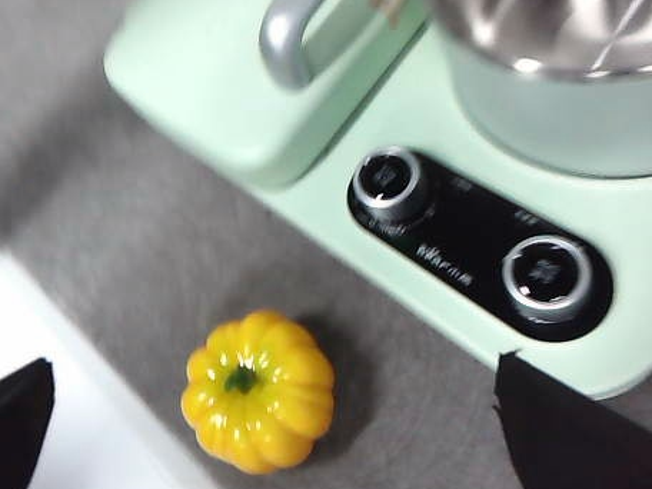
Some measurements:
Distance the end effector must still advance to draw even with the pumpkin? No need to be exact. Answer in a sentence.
Measured along the approach axis, the fingertips are short of the pumpkin by 163 mm.

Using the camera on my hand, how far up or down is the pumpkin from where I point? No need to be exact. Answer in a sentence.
In the gripper's frame, the pumpkin sits relative to its pointing line, up or down, at 122 mm down.

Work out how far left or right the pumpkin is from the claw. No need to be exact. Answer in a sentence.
The side-to-side move that centers the gripper on the pumpkin is 7 mm to the left.

